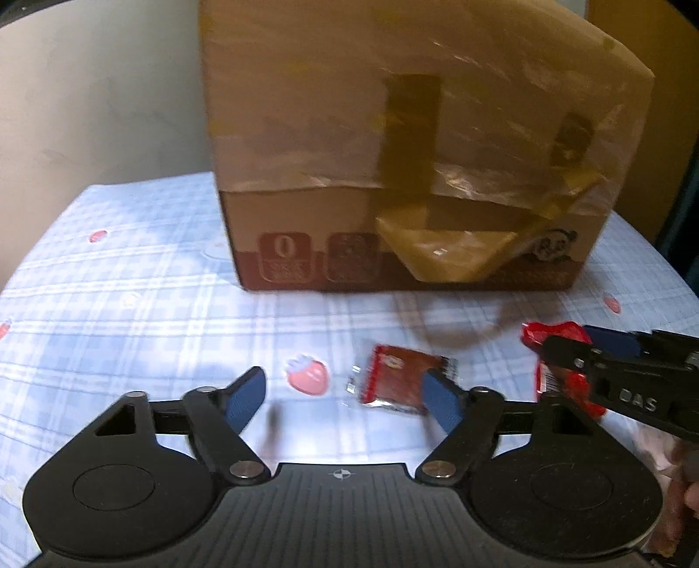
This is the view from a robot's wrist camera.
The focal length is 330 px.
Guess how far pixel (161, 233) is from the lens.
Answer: Somewhere near 12.5 inches.
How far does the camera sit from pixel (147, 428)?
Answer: I'd estimate 2.7 inches.
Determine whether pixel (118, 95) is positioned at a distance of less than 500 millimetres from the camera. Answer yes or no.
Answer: No.
